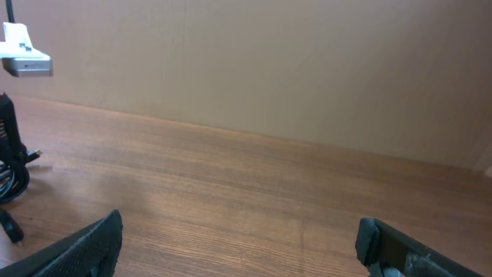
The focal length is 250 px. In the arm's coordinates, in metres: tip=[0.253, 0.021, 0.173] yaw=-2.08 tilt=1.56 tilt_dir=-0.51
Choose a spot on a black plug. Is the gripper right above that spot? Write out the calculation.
Black plug: at (12, 230)
Going straight down, the gripper lands: below the image
Gap right in the image ~ -0.235 m
Gap up in the image ~ 0.130 m
Image right, in the arm's axes = (cos(yaw), sin(yaw)) = (cos(-2.08), sin(-2.08)) = (-0.487, -0.873)
Image up, in the arm's axes = (-sin(yaw), cos(yaw)) = (0.873, -0.487)
Move = gap right * image right + gap up * image up = -0.235 * (-0.487, -0.873) + 0.130 * (0.873, -0.487) = (0.228, 0.142) m
Goal = tip + move = (0.253, 0.021) + (0.228, 0.142) = (0.481, 0.163) m
Length of the move = sqrt(0.228**2 + 0.142**2) = 0.269 m
Lined up (within 0.02 m)? 0.269 >= 0.02, so no
